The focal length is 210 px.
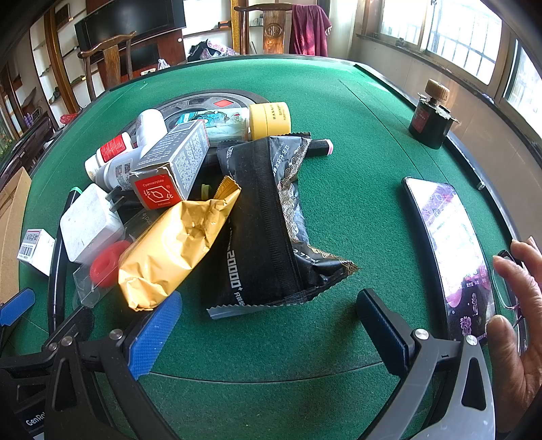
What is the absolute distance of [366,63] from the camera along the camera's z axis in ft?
3.835

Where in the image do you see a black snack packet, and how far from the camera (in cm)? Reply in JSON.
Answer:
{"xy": [261, 223], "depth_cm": 9.5}

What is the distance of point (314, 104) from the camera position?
0.814 feet

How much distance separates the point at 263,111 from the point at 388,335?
17.9 centimetres

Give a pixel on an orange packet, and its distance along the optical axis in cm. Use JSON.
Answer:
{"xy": [176, 244], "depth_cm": 8.7}

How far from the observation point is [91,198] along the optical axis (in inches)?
4.43

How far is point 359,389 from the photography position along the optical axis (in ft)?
0.271

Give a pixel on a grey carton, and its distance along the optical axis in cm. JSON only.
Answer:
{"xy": [173, 162], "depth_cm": 9.5}

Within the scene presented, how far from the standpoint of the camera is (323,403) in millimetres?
80

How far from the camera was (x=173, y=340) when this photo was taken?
99 millimetres

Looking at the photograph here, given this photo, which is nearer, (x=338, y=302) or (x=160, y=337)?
(x=160, y=337)

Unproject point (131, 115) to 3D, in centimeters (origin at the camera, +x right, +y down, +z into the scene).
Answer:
(-23.8, -19.9, 26.4)

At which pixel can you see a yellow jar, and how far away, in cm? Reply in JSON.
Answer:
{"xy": [271, 120], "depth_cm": 15.9}

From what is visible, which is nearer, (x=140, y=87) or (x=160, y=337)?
(x=160, y=337)

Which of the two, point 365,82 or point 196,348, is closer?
point 196,348

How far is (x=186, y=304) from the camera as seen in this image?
111 mm

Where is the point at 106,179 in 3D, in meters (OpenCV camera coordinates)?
(-0.138, -0.043, 0.136)

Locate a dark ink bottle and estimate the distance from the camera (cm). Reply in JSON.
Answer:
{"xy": [430, 118], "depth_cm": 18.1}

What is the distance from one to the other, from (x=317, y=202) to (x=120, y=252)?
144mm

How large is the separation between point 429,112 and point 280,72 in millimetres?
298

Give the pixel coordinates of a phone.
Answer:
[451,247]

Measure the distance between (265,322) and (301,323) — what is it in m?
0.020

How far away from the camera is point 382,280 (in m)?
0.117
